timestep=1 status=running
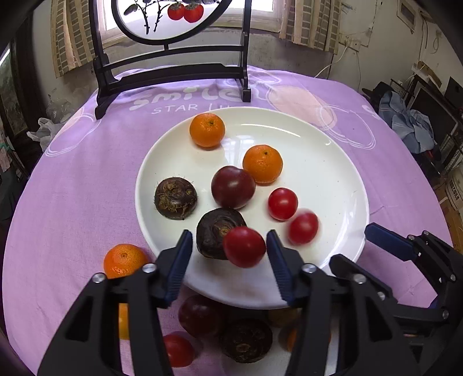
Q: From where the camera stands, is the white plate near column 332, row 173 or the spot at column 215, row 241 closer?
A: The spot at column 215, row 241
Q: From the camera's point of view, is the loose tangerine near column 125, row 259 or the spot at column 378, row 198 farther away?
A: The spot at column 378, row 198
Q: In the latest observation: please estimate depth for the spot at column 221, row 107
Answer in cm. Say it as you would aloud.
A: Thirty centimetres
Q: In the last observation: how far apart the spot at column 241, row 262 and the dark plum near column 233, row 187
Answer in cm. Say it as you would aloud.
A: Seven centimetres
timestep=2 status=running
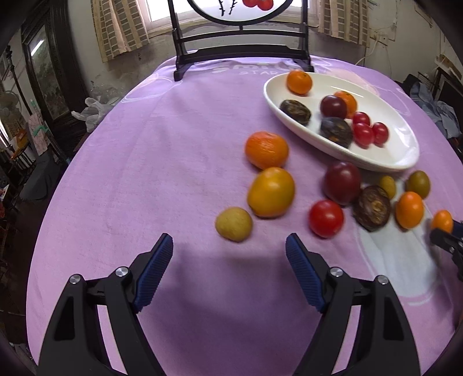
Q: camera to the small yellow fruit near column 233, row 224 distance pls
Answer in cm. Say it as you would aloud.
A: Twelve centimetres
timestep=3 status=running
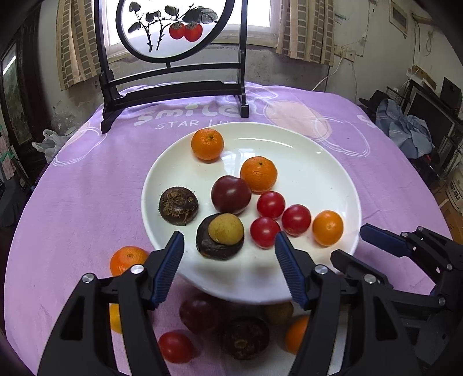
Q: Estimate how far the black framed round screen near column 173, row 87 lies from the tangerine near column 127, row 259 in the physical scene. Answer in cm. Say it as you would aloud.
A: Thirty-nine centimetres
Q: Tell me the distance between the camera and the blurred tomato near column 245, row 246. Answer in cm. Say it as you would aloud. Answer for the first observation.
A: Eleven centimetres
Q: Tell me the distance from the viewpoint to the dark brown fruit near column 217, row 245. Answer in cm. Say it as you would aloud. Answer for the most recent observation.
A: Fifteen centimetres
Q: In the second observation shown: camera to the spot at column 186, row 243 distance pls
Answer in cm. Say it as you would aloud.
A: Fourteen centimetres
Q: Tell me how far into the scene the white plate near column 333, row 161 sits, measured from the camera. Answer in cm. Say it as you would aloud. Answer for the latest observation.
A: Twenty-two centimetres
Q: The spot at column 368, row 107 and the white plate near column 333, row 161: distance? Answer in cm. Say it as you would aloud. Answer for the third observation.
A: One hundred eight centimetres
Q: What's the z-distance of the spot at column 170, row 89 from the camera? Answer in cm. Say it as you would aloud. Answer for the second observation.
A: Thirty-two centimetres
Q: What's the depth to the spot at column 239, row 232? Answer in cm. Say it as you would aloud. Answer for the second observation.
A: Twelve centimetres
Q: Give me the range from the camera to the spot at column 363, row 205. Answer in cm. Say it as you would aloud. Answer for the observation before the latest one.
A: Twelve centimetres
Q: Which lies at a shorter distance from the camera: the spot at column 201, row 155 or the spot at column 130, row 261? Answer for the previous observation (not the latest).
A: The spot at column 130, row 261
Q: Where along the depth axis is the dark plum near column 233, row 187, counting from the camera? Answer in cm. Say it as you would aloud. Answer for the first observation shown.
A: Fifteen centimetres
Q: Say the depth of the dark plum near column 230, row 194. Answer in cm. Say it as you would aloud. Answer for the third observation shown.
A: Seventeen centimetres
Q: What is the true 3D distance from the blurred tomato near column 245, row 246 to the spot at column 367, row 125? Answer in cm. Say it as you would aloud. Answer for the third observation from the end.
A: Forty-three centimetres
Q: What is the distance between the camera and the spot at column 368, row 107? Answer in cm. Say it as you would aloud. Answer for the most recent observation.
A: Eighty centimetres
